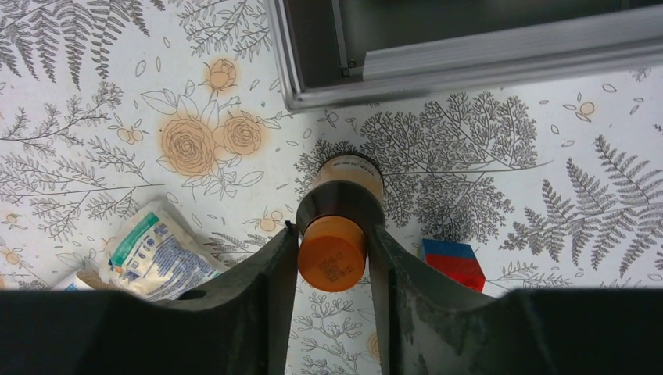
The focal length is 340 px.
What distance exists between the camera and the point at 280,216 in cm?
24.5

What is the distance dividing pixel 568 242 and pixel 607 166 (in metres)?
0.05

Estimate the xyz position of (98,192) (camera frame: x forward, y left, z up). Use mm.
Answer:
(257, 181, -1)

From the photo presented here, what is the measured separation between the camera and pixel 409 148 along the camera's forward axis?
0.707 feet

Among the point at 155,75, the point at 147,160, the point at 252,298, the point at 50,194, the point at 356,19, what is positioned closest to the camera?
the point at 252,298

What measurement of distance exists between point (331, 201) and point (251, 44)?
117mm

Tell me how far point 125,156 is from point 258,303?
0.22m

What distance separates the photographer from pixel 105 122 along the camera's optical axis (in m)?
0.24

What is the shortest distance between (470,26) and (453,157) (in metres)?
0.07

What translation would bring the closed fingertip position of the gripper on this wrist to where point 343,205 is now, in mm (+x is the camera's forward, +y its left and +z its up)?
(5, -5, 12)

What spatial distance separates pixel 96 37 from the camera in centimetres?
21.5

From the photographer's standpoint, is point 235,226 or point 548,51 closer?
point 548,51

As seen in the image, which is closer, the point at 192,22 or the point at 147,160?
the point at 192,22

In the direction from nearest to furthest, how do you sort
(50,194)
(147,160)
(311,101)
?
1. (311,101)
2. (147,160)
3. (50,194)

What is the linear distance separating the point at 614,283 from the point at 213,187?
0.948 ft

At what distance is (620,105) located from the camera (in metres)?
0.19

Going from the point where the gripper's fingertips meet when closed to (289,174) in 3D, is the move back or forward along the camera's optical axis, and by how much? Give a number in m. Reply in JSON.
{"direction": "forward", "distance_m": 0.083}

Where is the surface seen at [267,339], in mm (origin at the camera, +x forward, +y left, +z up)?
(80, 16, -35)

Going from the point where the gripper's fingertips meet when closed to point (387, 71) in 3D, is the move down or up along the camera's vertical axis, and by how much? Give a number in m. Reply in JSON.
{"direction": "up", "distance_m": 0.053}

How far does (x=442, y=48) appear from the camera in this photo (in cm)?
9.4

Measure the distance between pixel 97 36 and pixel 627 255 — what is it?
0.38 metres

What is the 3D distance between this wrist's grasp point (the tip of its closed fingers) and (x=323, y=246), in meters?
0.01

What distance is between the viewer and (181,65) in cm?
21.5

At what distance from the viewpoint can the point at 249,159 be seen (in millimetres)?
232

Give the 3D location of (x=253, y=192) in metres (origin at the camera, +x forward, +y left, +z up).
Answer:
(0.241, 0.058, -0.001)

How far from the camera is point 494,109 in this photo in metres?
0.20

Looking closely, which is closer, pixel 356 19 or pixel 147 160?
pixel 356 19
